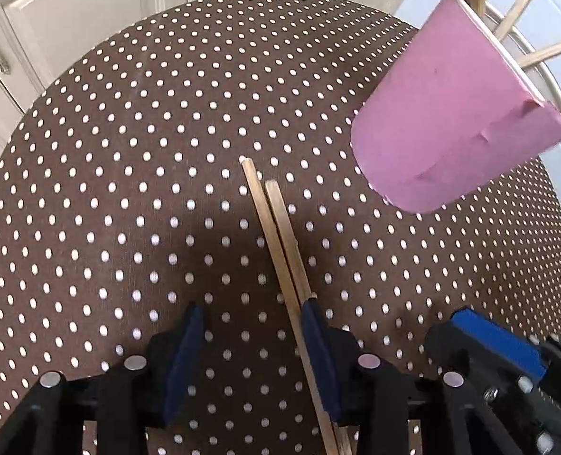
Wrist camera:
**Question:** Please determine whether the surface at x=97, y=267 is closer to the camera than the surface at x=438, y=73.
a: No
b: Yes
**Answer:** a

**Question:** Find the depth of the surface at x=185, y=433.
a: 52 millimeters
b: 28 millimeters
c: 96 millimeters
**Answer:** c

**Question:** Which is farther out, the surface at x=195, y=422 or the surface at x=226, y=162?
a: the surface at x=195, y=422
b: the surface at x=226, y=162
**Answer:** b

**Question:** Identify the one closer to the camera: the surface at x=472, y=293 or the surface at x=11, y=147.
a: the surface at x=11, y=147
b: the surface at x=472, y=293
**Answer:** a

